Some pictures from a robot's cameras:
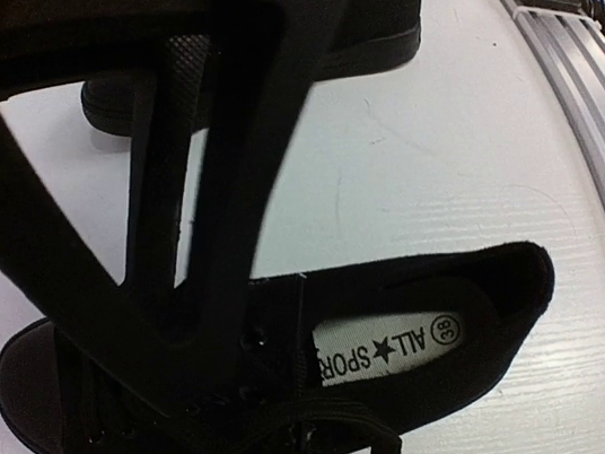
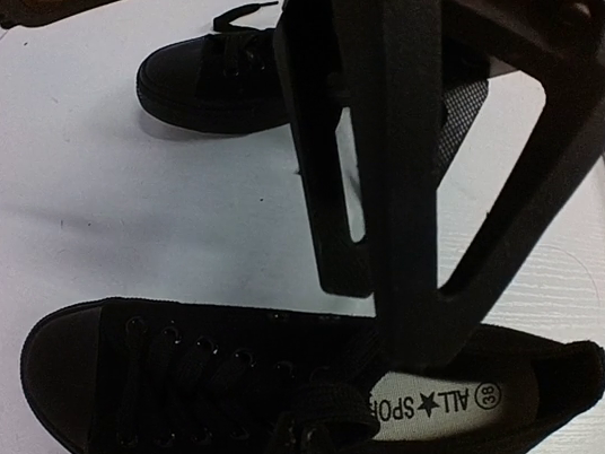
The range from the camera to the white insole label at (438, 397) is 14.8 centimetres.
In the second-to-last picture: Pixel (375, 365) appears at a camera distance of 14.7 centimetres.
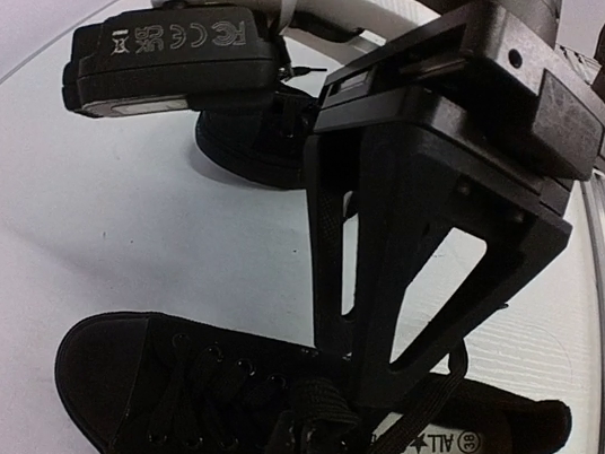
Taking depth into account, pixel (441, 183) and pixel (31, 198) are 32.2 centimetres apart.
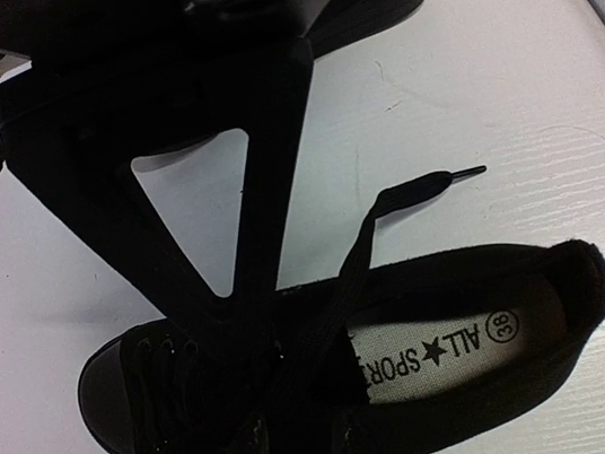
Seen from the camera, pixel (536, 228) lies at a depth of 14.9 centimetres.
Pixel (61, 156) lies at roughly 6.4 centimetres from the camera.
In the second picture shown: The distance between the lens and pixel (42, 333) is 14.7 centimetres.
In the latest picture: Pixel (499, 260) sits 10.7 centimetres from the camera.
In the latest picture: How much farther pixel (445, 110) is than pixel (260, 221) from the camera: 10.5 centimetres.
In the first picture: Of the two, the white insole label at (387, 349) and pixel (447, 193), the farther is pixel (447, 193).
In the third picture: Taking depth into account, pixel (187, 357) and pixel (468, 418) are 14.4 centimetres apart.
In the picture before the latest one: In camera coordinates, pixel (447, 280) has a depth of 24.5 centimetres.
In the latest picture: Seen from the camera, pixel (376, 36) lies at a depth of 22.4 centimetres.
